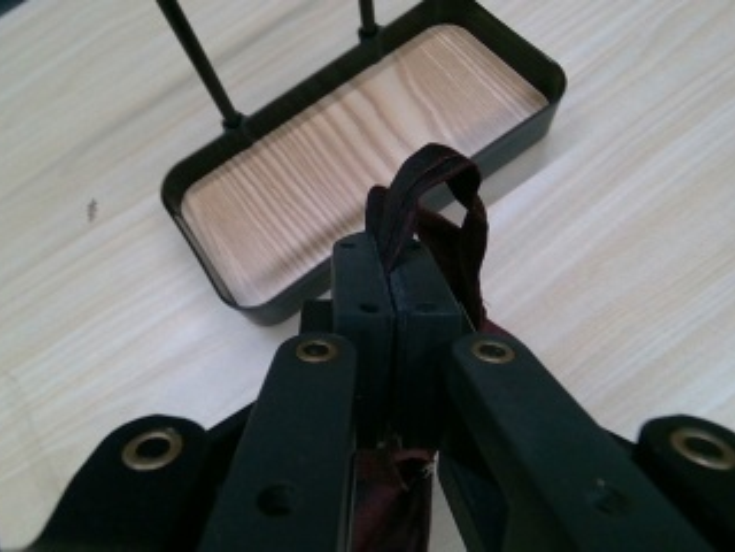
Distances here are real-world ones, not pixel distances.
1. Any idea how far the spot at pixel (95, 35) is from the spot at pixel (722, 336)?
422 millimetres
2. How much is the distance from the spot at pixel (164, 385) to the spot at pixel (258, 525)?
217 millimetres
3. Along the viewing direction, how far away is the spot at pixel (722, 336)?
221 millimetres
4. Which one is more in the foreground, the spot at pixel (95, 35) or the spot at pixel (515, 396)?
The spot at pixel (515, 396)
